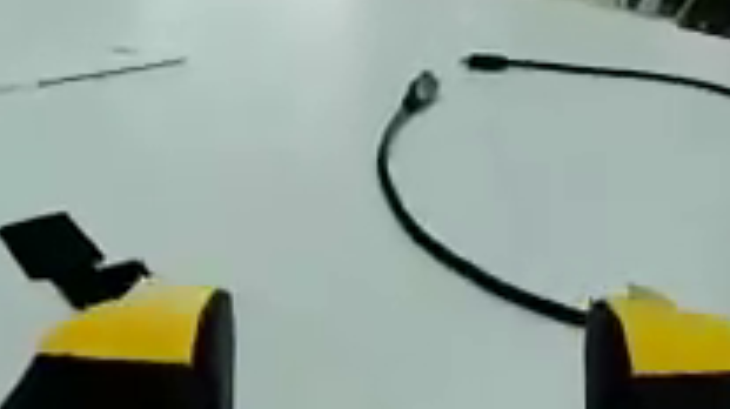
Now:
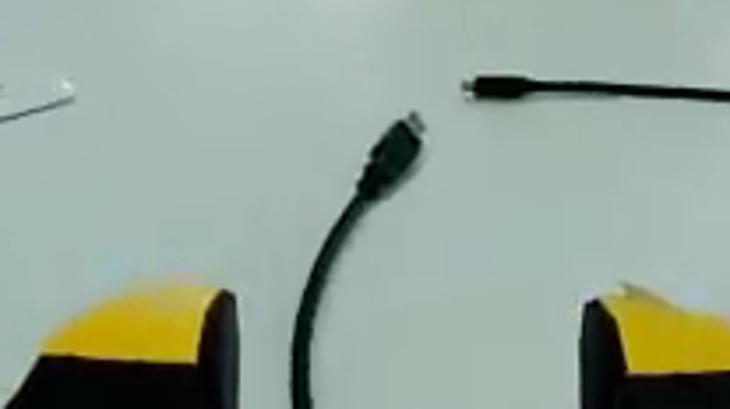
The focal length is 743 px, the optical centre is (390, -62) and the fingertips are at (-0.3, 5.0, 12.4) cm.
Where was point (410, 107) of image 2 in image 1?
[422, 69]
